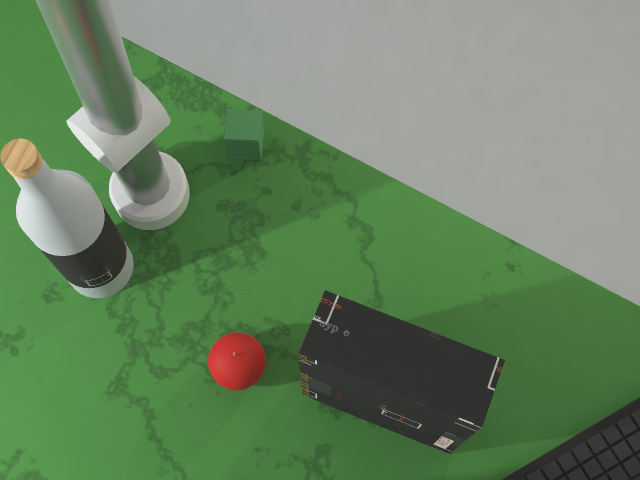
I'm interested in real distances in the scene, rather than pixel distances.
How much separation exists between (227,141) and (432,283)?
284 mm

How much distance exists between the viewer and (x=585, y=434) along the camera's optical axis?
0.962m

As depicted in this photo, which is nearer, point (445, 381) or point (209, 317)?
point (445, 381)

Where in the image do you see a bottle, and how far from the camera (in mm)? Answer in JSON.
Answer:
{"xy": [68, 223], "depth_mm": 838}

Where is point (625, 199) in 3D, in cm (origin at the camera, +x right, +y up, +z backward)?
(69.9, 9.3, -207.9)

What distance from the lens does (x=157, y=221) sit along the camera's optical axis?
1028mm

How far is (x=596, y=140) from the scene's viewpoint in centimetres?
212.8

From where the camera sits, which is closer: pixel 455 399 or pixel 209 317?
pixel 455 399

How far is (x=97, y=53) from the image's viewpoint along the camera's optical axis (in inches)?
27.89

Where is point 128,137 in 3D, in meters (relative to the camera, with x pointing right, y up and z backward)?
(-0.182, 0.097, -0.863)

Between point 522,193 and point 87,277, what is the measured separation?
1.342 metres

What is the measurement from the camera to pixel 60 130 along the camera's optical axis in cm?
109.6

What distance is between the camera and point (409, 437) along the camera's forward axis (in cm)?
96.9

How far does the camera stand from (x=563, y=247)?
2.039 m

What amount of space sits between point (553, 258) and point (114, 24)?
1503 millimetres

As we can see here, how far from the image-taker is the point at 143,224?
1.032 m

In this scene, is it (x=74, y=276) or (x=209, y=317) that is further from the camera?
(x=209, y=317)

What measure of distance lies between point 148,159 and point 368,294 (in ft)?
0.947
